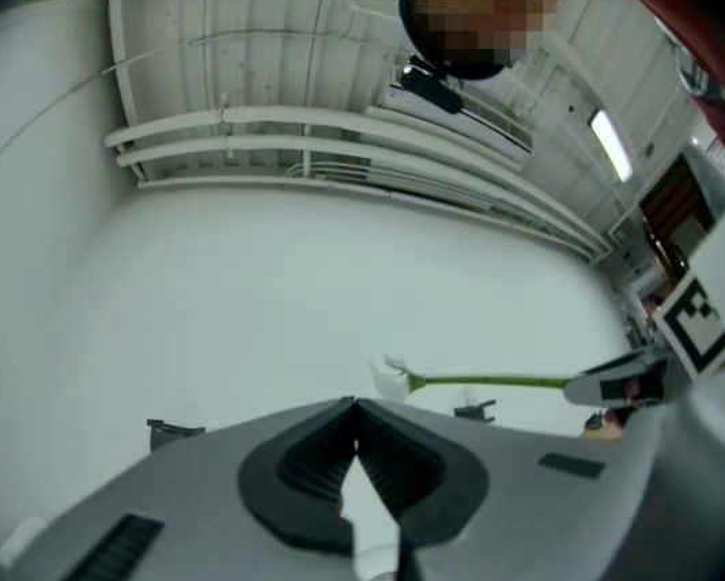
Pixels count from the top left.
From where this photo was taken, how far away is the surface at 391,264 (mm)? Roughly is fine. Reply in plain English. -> About 1092 millimetres from the camera.
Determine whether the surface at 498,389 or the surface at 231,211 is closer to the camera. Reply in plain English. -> Going with the surface at 498,389.
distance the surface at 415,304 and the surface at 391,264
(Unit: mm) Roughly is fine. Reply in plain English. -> Somewhere around 254 millimetres.
